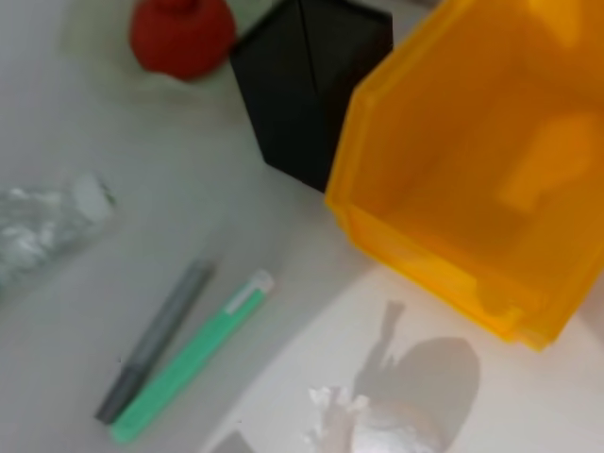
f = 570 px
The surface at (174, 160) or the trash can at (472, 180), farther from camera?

the surface at (174, 160)

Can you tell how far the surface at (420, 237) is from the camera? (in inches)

14.7 in

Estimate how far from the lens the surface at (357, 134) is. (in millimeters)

301 mm

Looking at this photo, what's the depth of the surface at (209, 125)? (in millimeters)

467 mm

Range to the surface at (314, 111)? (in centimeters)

33.1 cm

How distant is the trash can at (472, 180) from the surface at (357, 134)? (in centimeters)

12.6 cm

